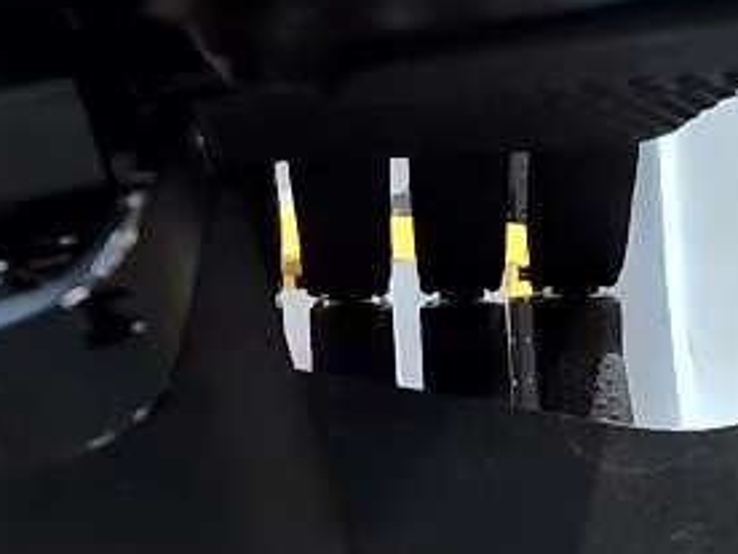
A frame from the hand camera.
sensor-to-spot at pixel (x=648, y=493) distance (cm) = 9
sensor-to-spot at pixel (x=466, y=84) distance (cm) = 6
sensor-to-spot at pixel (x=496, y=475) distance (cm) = 9
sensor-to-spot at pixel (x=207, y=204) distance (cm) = 7
